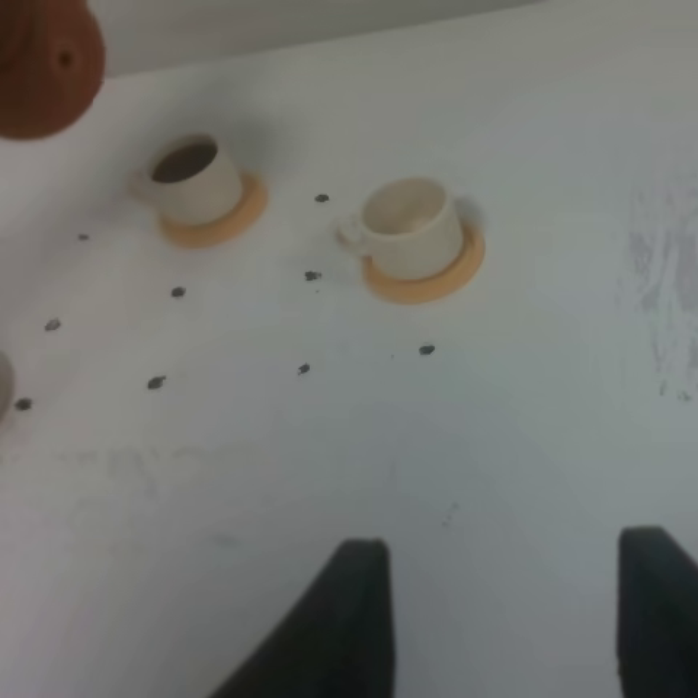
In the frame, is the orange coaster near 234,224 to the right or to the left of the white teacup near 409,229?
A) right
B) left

B

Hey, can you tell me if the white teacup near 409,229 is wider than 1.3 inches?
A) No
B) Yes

B

